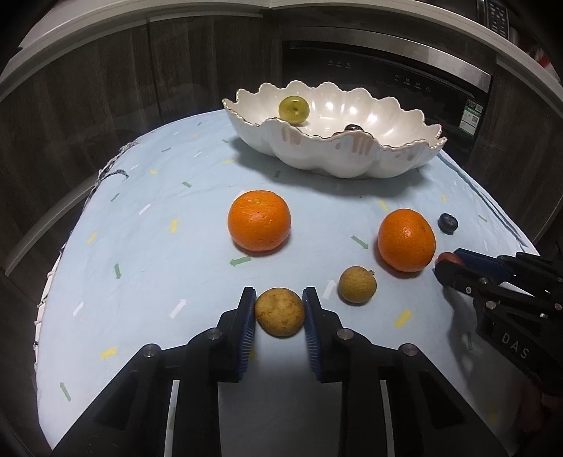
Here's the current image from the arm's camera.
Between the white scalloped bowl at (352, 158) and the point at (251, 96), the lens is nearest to the white scalloped bowl at (352, 158).
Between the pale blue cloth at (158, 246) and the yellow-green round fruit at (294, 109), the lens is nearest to the pale blue cloth.
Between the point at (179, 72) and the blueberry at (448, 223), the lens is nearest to the blueberry at (448, 223).
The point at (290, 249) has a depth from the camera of 16 centimeters.
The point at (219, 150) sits 26 centimeters from the camera.
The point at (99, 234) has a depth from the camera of 16 centimeters.
